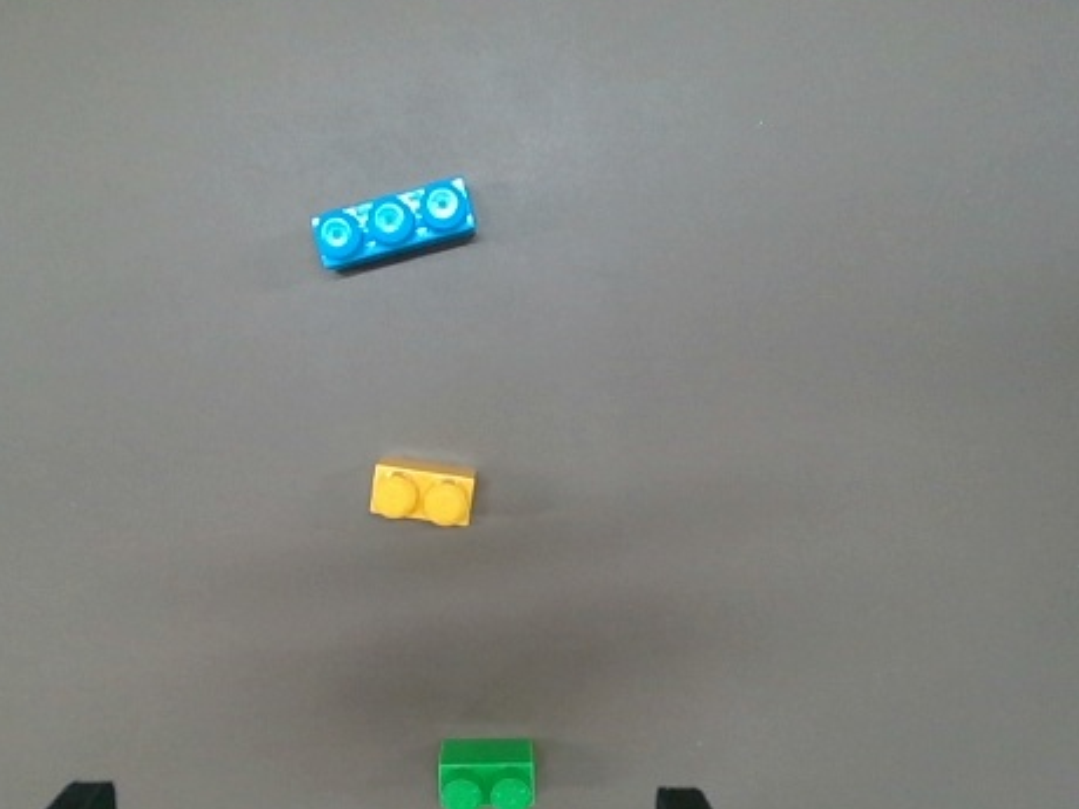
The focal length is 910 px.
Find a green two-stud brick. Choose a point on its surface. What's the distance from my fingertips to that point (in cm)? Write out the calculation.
Where the fingertips would meet: at (391, 806), depth ~ 16.4 cm
Green two-stud brick: at (486, 777), depth ~ 59.5 cm
Ahead = object depth - fingertip depth = 59.5 - 16.4 = 43.1 cm
Right of the fingertips ~ 3.6 cm
Down from the fingertips ~ 14.4 cm
Total distance = sqrt(ahead**2 + right**2 + down**2) = sqrt(43.1**2 + 3.6**2 + 14.4**2) = 45.6 cm
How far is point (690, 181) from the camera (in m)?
0.566
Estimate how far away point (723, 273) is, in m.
0.574
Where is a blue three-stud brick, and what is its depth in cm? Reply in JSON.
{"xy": [390, 230], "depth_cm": 53.4}
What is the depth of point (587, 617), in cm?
61.4
